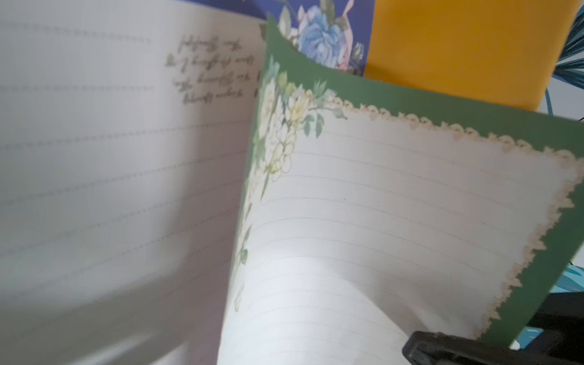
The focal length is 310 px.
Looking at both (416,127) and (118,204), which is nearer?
(118,204)

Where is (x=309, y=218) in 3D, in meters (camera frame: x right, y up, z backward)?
(0.006, -0.015, -0.130)

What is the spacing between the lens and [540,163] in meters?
0.123

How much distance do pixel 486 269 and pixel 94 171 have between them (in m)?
0.149

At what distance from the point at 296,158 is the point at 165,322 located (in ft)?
0.234

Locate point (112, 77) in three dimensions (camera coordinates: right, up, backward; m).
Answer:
(-0.036, 0.020, -0.058)

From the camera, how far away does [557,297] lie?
155mm

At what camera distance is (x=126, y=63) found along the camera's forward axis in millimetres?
60

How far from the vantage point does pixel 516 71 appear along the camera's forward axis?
12.1 centimetres

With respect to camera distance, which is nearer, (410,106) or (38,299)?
(38,299)

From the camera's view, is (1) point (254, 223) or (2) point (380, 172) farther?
(2) point (380, 172)

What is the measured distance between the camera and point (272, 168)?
4.29 inches

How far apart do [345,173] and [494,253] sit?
0.220 feet

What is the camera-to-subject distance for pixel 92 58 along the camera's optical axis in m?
0.055

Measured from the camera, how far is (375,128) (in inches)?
4.94

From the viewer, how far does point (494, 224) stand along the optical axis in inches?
5.22

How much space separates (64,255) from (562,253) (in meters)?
0.164

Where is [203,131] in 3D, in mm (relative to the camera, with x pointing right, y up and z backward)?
(-24, 13, -80)

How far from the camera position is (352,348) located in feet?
0.526

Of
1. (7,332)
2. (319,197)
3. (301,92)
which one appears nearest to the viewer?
(7,332)

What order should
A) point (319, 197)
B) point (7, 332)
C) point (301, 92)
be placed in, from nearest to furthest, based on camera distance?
point (7, 332) < point (301, 92) < point (319, 197)

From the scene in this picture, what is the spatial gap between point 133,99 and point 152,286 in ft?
0.156
